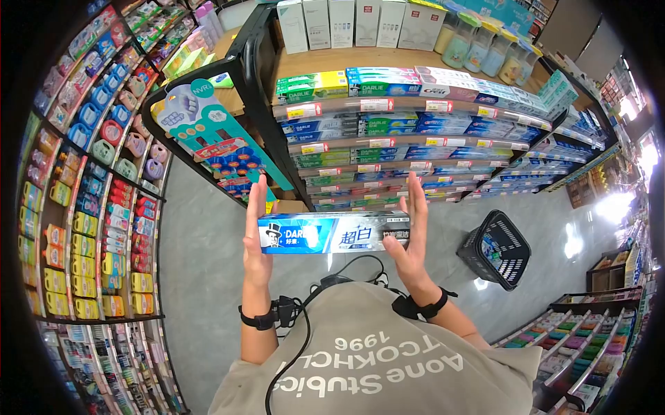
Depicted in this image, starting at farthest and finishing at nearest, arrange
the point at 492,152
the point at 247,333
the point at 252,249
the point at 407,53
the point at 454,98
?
the point at 492,152
the point at 407,53
the point at 454,98
the point at 247,333
the point at 252,249

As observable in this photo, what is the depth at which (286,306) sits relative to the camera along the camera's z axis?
0.377 m

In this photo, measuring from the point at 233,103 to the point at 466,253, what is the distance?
1559 millimetres

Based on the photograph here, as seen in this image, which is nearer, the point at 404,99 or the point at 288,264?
the point at 404,99

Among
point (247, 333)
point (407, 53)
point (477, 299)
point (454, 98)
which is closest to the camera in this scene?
point (247, 333)

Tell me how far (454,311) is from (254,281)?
372mm

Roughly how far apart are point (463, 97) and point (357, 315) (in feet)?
2.193

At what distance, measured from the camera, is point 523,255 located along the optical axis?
1.070 metres

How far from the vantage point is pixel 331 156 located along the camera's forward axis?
802mm

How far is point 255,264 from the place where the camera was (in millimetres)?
294

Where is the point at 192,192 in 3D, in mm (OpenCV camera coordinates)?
(-1446, -186, 1717)

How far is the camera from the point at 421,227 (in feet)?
1.001

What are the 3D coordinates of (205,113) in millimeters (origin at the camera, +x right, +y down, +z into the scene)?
(-382, -275, 465)

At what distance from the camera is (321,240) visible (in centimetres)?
31.8

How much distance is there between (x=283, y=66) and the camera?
1.807 feet

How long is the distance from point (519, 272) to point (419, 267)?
1.348m

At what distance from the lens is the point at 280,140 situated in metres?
0.664

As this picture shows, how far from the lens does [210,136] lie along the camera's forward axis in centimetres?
57.5

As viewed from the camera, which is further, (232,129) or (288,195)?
(288,195)

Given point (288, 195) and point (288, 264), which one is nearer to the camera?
point (288, 195)

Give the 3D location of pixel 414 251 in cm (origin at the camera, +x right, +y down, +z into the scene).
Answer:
(11.0, 6.0, 30.3)

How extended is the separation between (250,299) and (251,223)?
14.6 cm

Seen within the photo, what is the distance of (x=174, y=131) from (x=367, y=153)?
2.339 feet
